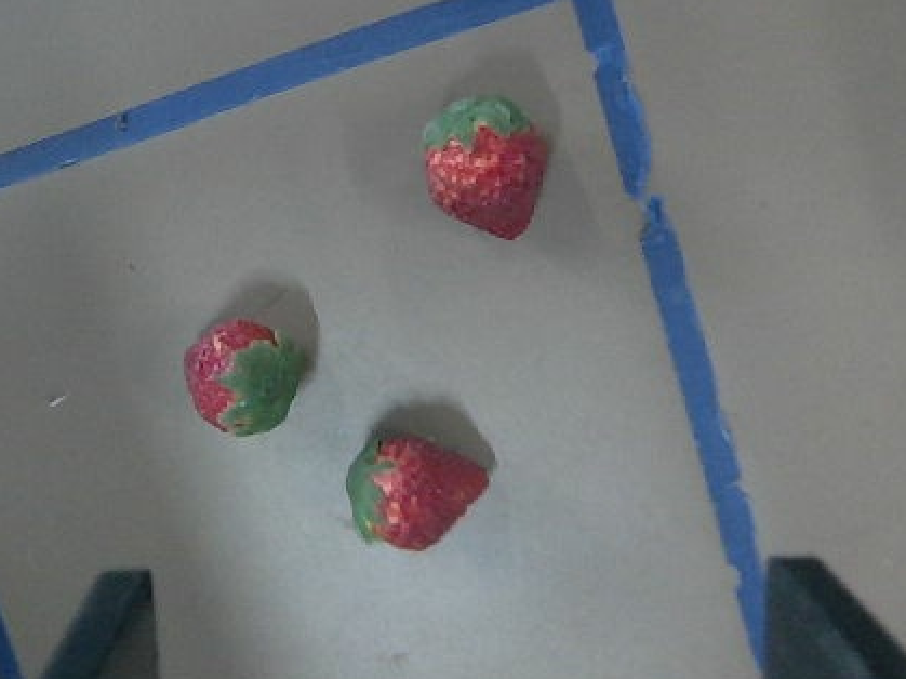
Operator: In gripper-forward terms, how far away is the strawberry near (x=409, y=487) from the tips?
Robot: 10.9 cm.
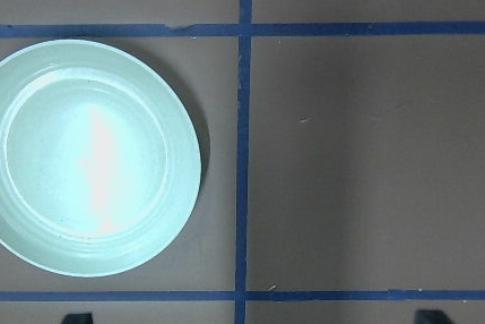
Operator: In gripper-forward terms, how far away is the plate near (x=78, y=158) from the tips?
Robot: 29.3 cm.
